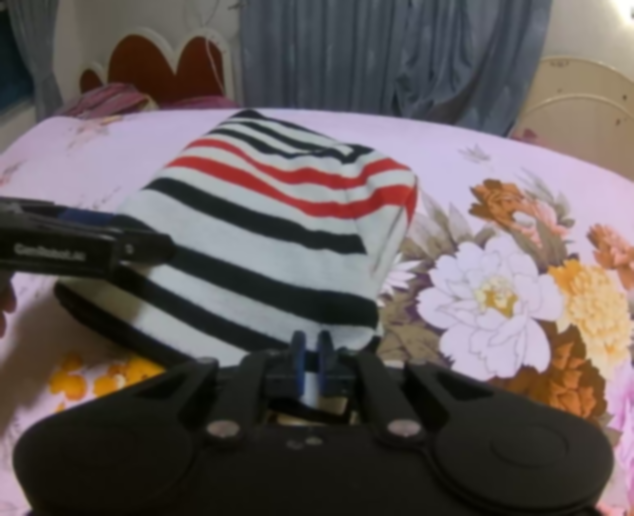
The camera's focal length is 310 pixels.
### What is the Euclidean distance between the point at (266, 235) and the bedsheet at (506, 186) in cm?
30.1 cm

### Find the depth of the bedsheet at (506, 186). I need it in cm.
31.6 cm

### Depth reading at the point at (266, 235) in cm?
19.5 cm

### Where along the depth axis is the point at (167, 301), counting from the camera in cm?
16.3 cm

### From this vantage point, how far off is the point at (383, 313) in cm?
20.1 cm

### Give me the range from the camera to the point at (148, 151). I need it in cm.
41.0 cm

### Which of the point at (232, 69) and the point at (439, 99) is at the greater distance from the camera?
the point at (232, 69)

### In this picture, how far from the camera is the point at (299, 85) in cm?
136.7 cm

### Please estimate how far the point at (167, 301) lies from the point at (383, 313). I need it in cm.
13.9 cm

